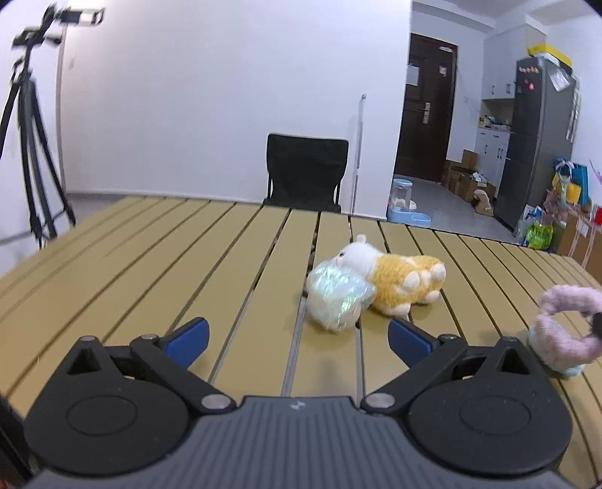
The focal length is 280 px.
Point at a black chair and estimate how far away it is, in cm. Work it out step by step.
Pixel: (304, 173)
Opposite edges: (267, 170), (342, 176)
Apparent span = sqrt((342 - 267)^2 + (176 - 170)^2) = 75 px
Real span: about 34.0 cm
Depth = focal length * real span / apparent span = 280 * 34.0 / 75 = 126.9 cm
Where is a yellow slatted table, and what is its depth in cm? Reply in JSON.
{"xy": [150, 271], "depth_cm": 32.4}
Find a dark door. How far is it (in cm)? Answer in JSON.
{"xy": [425, 109], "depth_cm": 327.4}
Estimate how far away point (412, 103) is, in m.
3.27
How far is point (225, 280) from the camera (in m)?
0.33
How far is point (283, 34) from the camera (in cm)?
129.7
